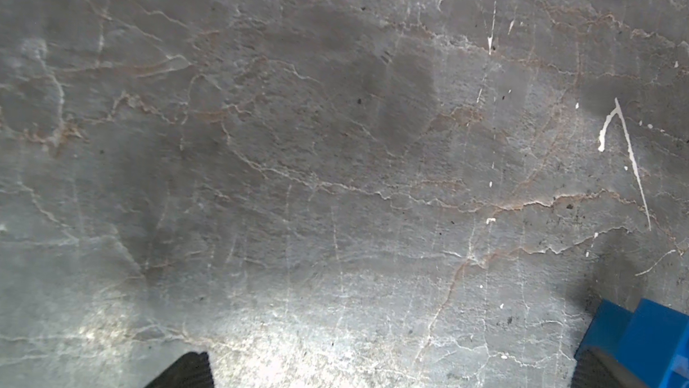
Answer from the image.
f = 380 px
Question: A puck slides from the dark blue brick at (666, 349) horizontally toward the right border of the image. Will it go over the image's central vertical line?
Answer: no

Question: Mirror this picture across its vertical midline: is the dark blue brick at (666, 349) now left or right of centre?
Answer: left

